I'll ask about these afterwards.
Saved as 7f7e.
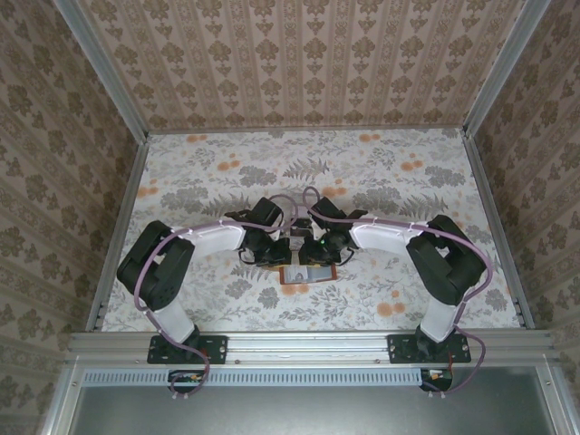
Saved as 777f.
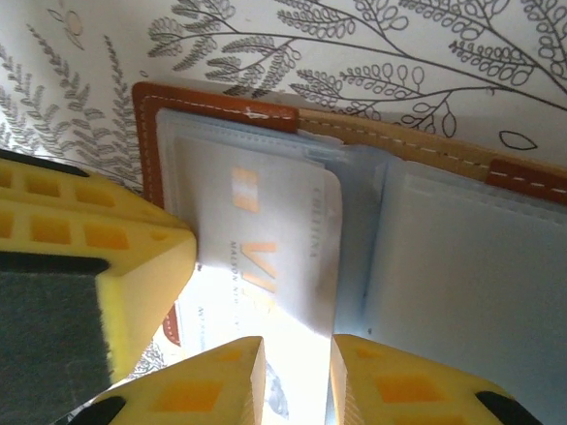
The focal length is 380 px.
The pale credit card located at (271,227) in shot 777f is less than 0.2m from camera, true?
yes
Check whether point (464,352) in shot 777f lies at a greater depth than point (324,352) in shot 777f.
no
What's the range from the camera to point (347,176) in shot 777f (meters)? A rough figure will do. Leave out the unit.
0.08
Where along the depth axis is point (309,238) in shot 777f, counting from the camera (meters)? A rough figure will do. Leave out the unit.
0.09
